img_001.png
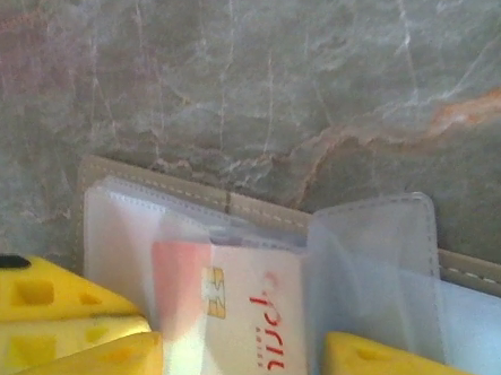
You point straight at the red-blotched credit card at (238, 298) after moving 0.1 centimetres to the left and 1.0 centimetres up.
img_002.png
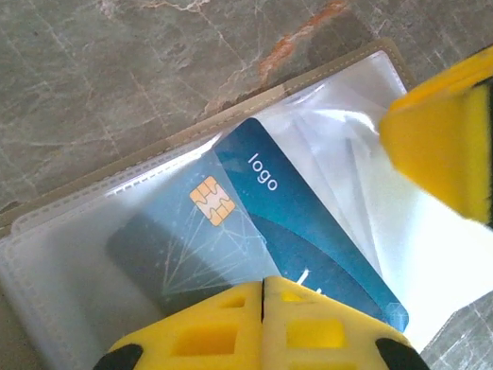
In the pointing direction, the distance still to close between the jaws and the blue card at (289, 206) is 2.0 centimetres.
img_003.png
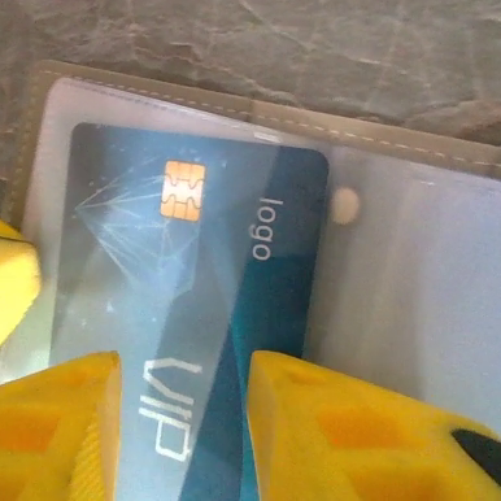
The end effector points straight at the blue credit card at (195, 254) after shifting 0.1 centimetres to the right and 1.5 centimetres up.
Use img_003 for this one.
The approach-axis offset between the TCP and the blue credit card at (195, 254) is 1.8 centimetres.
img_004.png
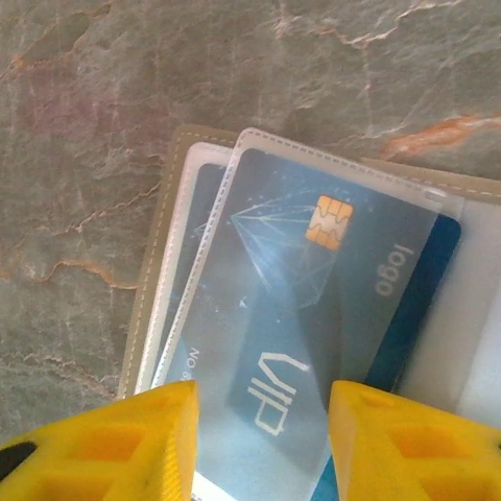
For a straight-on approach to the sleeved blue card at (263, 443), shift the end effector 0.1 centimetres to the left and 1.8 centimetres down.
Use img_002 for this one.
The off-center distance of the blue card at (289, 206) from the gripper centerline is 0.6 centimetres to the right.
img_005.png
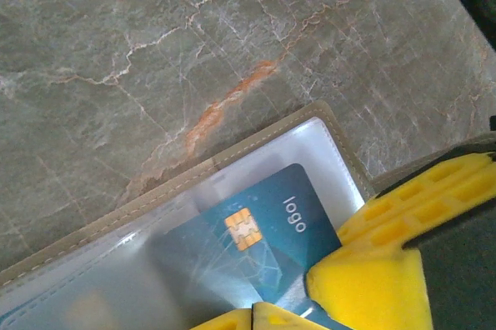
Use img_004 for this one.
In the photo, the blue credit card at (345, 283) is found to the right of the gripper.
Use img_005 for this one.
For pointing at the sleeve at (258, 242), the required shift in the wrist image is up.
